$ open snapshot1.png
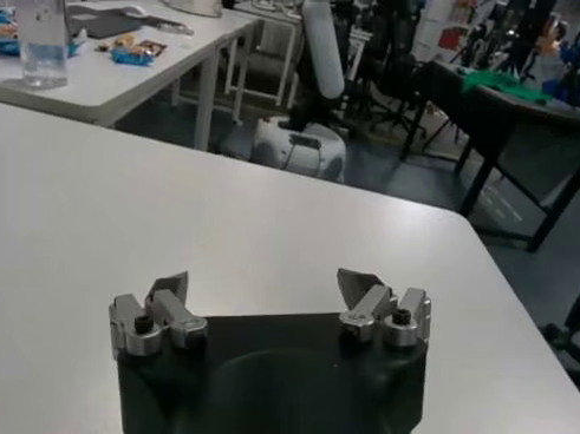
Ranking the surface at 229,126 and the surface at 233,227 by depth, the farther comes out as the surface at 229,126.
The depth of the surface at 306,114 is 2.35 m.
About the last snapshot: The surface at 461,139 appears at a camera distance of 3.86 m.
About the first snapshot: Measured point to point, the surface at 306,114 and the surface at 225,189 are 1.95 m apart.
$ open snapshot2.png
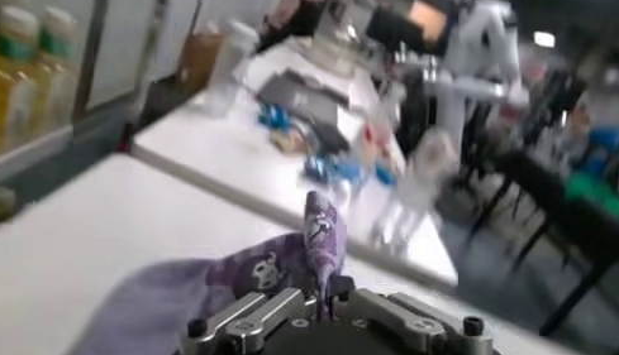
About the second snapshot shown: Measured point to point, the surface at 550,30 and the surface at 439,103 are 5.72 m apart.
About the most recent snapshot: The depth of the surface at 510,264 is 3.10 m.
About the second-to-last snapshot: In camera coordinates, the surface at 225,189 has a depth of 0.49 m.
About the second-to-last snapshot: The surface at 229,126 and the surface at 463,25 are 3.29 m apart.
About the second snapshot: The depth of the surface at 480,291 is 2.52 m.
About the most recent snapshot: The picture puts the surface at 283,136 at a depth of 0.93 m.
